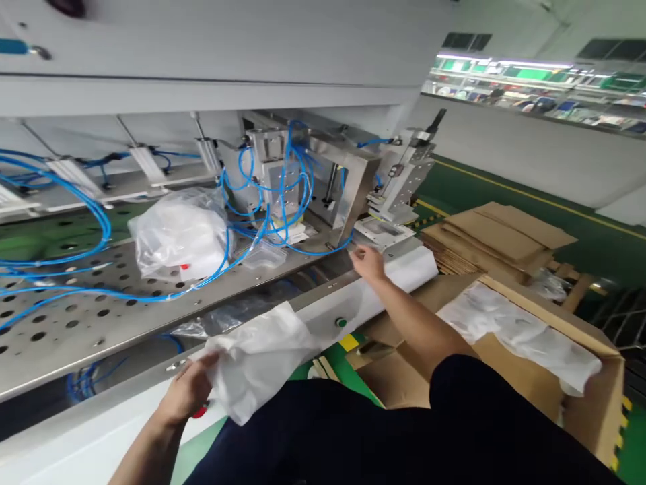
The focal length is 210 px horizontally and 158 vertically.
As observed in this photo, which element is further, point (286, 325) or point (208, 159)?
point (208, 159)

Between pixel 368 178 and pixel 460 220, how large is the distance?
1.91m

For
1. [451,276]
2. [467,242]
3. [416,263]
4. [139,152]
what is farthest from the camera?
[467,242]

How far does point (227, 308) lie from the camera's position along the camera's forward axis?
0.80m

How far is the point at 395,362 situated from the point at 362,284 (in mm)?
243

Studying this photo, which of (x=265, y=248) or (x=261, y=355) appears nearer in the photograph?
(x=261, y=355)

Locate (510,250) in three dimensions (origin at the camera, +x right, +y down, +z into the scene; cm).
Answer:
(150.6, 8.4, 175.2)

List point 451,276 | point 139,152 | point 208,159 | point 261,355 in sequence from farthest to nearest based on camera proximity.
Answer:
point 451,276 → point 208,159 → point 139,152 → point 261,355

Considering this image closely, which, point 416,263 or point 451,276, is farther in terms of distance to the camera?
point 451,276

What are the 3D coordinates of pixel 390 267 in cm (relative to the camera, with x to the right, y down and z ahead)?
(22.0, 11.0, 70.4)

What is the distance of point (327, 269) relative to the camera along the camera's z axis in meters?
1.11

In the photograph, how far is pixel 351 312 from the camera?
1.911 feet

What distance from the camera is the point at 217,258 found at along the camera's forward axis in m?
0.54

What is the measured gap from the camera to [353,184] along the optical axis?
17.09 inches

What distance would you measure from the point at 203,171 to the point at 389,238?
642mm

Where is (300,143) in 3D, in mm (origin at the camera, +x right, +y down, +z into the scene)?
(-55, -320, 513)

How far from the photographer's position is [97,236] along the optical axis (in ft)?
1.94

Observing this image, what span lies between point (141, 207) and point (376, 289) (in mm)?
784

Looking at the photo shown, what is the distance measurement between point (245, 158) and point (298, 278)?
719mm

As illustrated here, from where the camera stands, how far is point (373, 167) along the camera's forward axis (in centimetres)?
40.6

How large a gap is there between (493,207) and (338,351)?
2.28 m

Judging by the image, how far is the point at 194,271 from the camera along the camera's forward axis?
21.73 inches

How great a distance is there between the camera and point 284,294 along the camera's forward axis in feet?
3.03
